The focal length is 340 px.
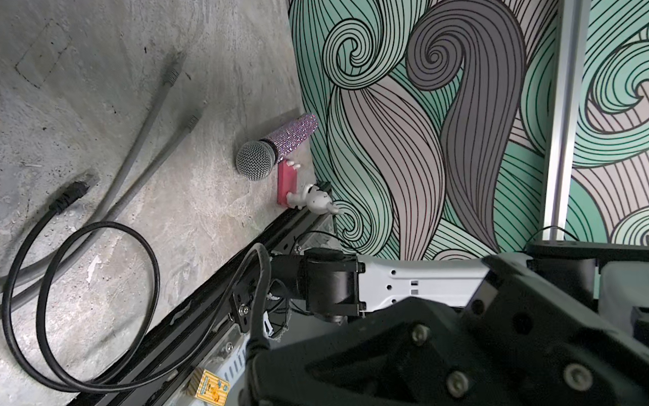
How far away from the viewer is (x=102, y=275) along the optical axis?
0.892 ft

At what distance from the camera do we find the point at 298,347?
0.11m

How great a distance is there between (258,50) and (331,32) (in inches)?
8.26

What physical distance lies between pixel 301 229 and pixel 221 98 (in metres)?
0.26

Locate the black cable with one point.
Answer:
(154, 272)

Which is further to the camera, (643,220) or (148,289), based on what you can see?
(643,220)

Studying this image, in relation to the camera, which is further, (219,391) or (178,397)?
(219,391)

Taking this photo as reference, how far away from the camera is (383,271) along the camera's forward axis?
1.443 feet

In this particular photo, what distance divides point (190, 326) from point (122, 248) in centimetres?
12.9

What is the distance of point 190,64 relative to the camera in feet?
1.30

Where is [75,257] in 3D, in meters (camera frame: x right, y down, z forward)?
(-0.203, 0.041, 0.245)

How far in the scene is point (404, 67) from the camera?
67.7 centimetres

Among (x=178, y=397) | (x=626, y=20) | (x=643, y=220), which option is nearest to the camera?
(x=178, y=397)

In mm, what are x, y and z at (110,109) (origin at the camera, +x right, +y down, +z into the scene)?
(-196, -80, 294)

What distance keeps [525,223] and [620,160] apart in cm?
15.0

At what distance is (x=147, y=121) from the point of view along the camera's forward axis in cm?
32.8

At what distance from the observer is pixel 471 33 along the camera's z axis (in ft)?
2.08

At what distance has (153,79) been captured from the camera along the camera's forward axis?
1.129 feet
